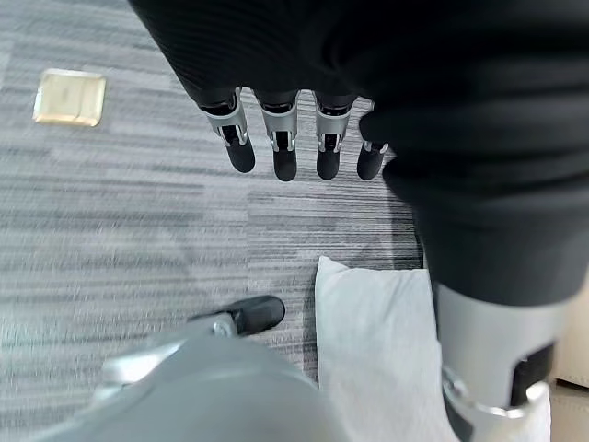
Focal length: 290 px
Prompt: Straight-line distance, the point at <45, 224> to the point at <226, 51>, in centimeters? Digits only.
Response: 63

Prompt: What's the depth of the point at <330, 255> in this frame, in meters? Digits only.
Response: 0.64

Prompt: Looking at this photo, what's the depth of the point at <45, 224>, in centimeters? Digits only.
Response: 53

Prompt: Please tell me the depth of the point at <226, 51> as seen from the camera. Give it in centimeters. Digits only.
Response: 8

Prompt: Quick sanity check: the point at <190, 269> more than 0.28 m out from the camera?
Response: yes

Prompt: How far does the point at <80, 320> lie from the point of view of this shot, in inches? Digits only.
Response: 20

